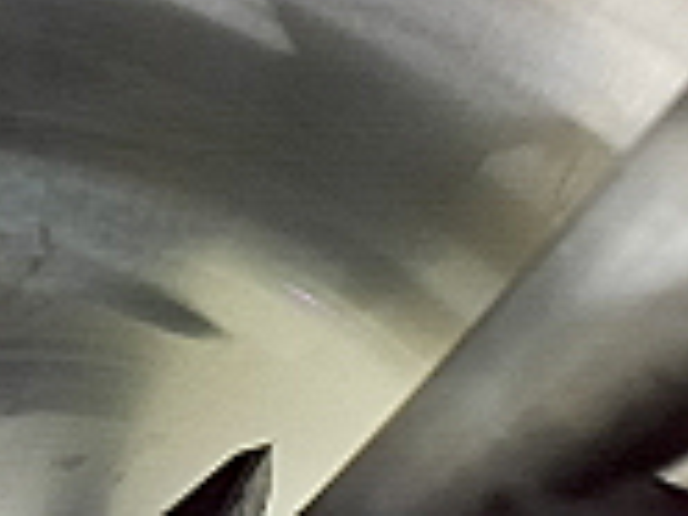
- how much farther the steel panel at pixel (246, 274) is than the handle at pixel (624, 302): 1.0 in
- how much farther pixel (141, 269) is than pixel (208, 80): 1.1 in
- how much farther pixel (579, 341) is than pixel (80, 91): 0.8 in
